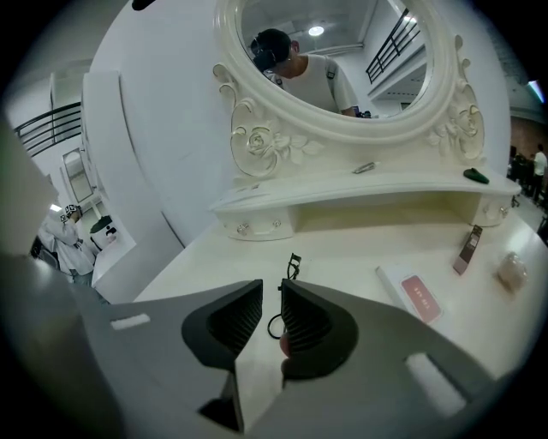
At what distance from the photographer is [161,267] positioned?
65.8 cm

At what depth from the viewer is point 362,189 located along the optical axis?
0.505ft

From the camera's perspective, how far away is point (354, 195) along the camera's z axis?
0.16 metres

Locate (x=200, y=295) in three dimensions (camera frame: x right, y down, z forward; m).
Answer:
(-0.044, 0.049, 0.067)

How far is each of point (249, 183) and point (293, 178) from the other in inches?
4.65

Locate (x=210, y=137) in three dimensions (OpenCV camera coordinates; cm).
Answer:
(-19.0, -24.7, 34.7)

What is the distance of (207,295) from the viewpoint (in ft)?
0.23

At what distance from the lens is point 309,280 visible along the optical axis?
159mm

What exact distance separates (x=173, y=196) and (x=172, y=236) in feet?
1.12

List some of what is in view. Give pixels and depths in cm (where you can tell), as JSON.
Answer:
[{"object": "eyelash curler", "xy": [292, 264], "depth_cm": 18.8}, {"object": "ornate mirror", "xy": [342, 51]}]

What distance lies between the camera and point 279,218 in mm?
228

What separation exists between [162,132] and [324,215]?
679 mm

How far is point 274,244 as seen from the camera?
9.66 inches

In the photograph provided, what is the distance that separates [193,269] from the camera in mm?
238

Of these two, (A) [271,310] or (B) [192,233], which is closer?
(A) [271,310]

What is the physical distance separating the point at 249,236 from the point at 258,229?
0.097ft

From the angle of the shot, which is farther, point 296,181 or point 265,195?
point 296,181

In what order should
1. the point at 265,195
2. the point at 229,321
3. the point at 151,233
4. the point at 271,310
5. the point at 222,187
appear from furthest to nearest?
the point at 151,233, the point at 222,187, the point at 265,195, the point at 271,310, the point at 229,321
